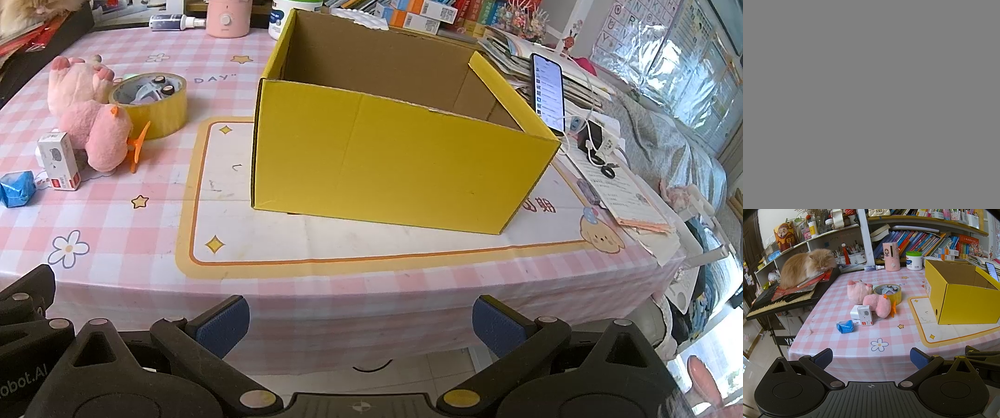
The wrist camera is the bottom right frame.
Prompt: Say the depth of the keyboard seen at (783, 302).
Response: roughly 57.2 cm

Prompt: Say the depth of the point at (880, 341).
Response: roughly 28.6 cm

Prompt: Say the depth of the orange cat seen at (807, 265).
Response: roughly 56.7 cm

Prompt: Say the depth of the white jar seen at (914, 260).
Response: roughly 57.3 cm

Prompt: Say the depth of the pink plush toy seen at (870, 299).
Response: roughly 31.4 cm

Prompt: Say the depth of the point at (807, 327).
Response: roughly 37.2 cm

